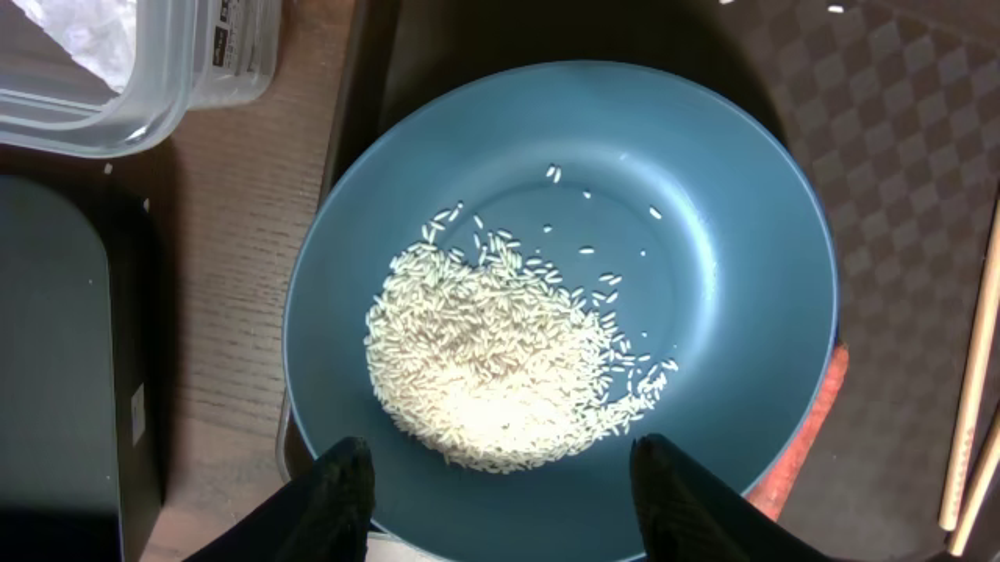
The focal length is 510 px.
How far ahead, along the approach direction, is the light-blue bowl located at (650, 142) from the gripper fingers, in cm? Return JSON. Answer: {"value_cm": 12.3}
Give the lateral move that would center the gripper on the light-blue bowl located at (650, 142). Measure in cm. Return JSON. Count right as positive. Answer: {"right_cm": 5.6}
